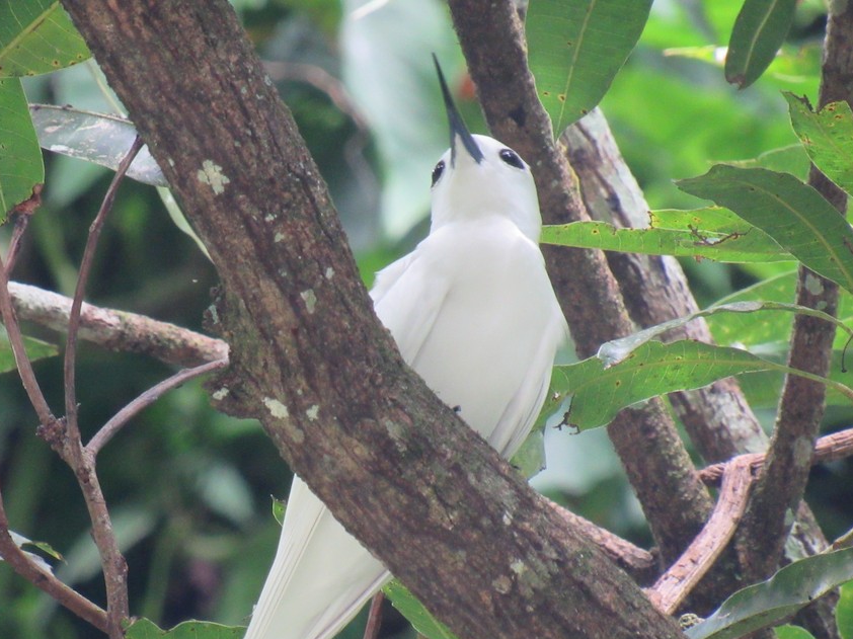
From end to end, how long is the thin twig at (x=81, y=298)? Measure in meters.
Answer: About 0.106 m
